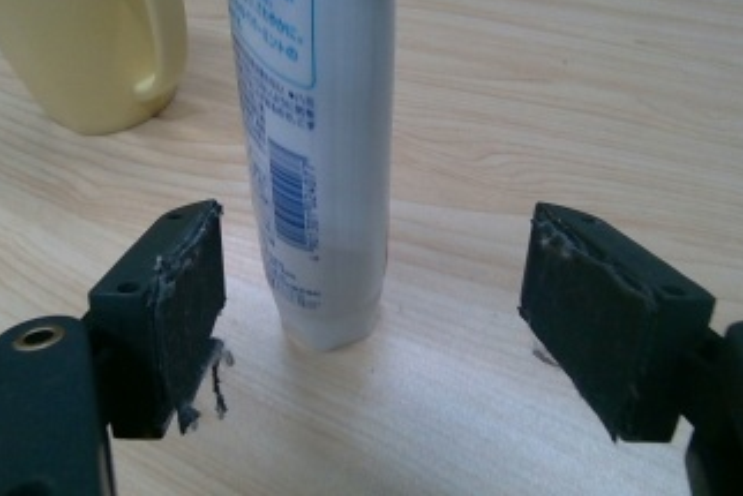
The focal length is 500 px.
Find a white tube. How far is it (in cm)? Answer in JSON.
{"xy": [319, 151], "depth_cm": 10.9}
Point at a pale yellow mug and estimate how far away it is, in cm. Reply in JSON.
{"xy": [70, 21], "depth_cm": 20.6}
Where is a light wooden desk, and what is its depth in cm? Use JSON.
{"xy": [594, 91], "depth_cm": 26.6}
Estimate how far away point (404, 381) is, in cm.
16.4
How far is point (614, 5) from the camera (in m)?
0.33
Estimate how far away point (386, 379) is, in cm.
16.5
